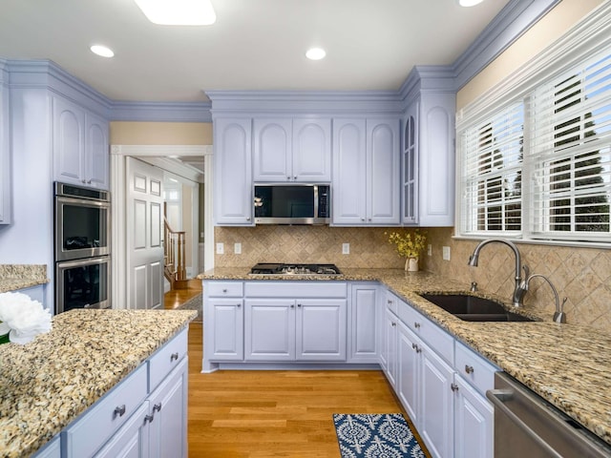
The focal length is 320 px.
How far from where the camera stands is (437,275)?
2.98 metres

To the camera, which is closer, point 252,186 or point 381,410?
point 381,410

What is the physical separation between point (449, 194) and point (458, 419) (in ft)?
5.89

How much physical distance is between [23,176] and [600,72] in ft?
12.7

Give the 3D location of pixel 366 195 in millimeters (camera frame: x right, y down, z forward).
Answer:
(601, -336, 3215)

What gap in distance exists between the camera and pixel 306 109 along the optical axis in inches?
125

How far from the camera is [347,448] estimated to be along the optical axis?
6.43 feet

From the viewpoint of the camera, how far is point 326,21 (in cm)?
210

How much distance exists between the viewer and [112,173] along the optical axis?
351 centimetres

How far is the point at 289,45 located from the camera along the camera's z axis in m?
2.36

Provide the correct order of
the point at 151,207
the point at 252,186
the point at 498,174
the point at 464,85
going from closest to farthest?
the point at 498,174 → the point at 464,85 → the point at 252,186 → the point at 151,207

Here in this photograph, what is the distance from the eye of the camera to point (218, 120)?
318cm

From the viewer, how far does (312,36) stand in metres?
2.25

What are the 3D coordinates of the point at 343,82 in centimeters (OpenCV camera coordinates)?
(34, -133, 295)

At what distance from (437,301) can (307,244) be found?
1.60 metres

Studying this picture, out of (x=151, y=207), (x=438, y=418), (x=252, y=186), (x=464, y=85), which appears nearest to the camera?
(x=438, y=418)

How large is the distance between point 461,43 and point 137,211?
3.62 metres

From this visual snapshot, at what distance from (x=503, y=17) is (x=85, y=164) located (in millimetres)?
3598

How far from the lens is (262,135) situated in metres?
3.19

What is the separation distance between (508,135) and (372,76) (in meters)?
1.28

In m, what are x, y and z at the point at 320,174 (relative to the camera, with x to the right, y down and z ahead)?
(0.15, -0.54, 3.19)

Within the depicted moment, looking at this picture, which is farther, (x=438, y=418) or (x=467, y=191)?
(x=467, y=191)

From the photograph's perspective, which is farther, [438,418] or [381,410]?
[381,410]
